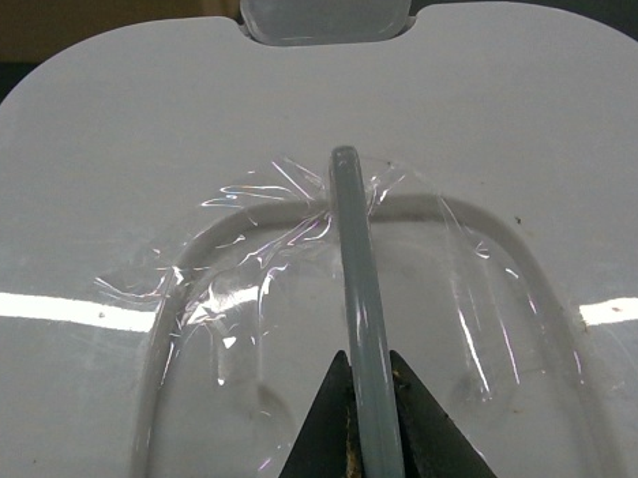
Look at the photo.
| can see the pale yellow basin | No. |
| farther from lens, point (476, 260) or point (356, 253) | Point (476, 260). |
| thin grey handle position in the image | (359, 279) |
